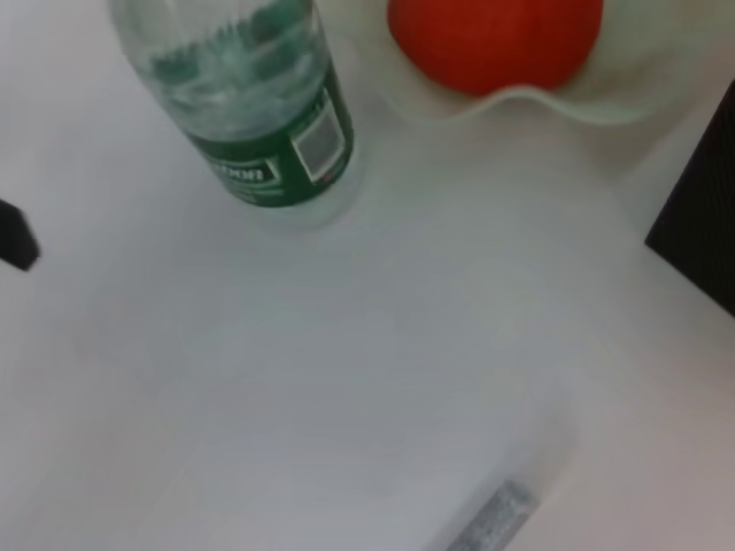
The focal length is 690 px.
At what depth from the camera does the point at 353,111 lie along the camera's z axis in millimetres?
316

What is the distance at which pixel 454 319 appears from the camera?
0.277m

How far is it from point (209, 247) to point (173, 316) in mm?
33

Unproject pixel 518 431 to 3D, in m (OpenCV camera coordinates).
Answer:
(0.053, 0.057, 0.259)

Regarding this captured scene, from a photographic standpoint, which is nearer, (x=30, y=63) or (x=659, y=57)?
(x=659, y=57)

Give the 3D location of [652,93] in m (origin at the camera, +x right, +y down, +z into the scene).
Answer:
(0.110, -0.073, 0.278)

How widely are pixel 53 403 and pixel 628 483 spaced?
0.227 metres

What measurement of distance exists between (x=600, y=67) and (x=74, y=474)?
274 mm

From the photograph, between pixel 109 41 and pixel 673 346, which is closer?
pixel 673 346

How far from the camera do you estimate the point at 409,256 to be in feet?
0.947

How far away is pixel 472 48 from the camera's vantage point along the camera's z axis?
0.270 m

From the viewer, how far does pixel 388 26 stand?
0.294 metres

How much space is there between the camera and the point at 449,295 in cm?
28.1

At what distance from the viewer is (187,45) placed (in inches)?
7.55

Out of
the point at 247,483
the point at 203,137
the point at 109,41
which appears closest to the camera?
the point at 203,137

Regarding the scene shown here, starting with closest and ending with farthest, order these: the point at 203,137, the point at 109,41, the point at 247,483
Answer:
the point at 203,137, the point at 247,483, the point at 109,41

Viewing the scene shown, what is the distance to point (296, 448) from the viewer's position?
26.8 centimetres

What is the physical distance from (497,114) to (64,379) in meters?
0.216

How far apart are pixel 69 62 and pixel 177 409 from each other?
0.620 feet

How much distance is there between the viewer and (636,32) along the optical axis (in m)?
0.295

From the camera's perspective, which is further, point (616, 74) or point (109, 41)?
point (109, 41)

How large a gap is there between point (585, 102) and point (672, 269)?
0.246 ft

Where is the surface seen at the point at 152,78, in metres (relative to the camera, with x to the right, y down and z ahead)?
(-0.065, -0.058, 0.204)
